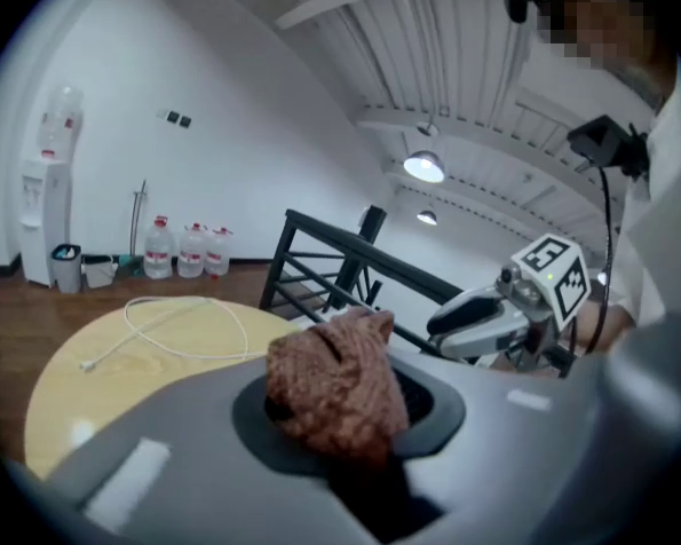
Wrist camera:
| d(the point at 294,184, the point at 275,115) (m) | 0.84 |
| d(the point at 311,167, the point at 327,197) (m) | 0.52 |
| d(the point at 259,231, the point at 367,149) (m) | 2.26 |
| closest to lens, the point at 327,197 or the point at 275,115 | point at 275,115 |
